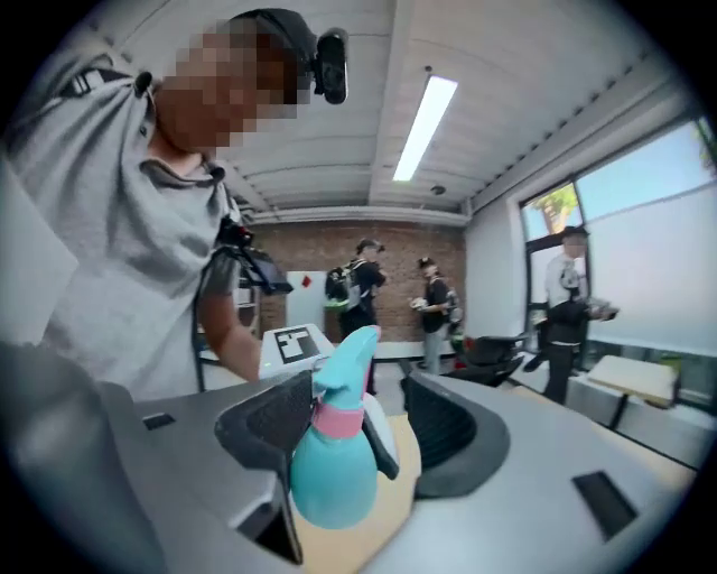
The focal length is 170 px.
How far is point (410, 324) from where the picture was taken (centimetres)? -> Its depth is about 290.0 cm.
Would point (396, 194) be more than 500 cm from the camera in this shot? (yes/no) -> No.
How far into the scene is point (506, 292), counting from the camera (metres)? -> 2.053 m or so.
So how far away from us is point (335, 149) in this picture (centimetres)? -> I'd say 162.0 cm.
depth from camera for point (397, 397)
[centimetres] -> Looks like 208.8 cm.
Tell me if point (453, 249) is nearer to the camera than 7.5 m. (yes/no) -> Yes.
